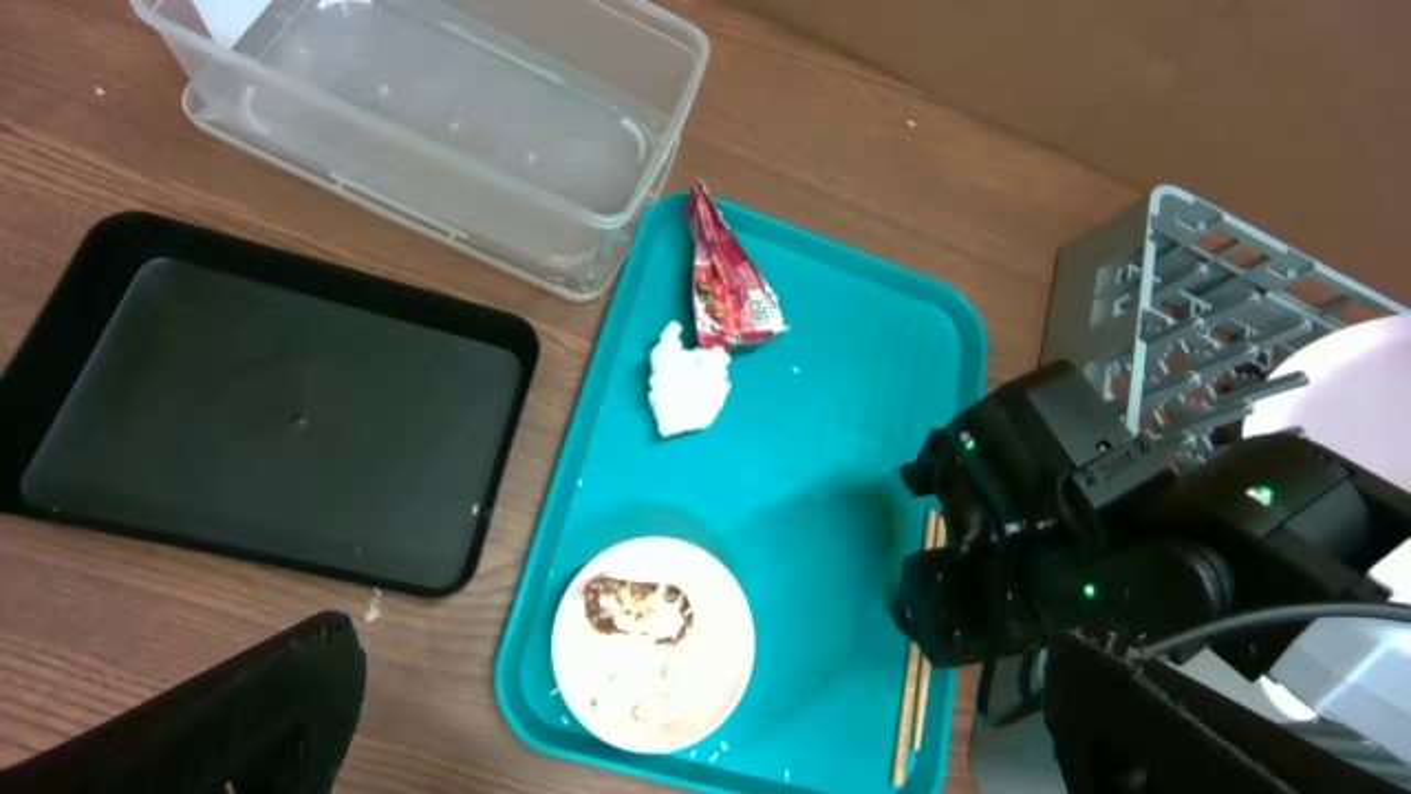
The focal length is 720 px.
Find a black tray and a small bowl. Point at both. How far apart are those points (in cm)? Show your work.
Black tray: pixel (261, 400), depth ≈ 44.7 cm
Small bowl: pixel (664, 561), depth ≈ 46.6 cm
Offset in the image plane ≈ 27.3 cm
Depth offset = 46.6 − 44.7 = 1.9 cm
Straight-line distance = √(offset in the image plane² + depth offset²) = √(27.3² + 1.9²) = 27.4 cm
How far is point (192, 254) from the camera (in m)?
0.457
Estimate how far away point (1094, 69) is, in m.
0.624
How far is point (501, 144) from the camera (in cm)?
54.9
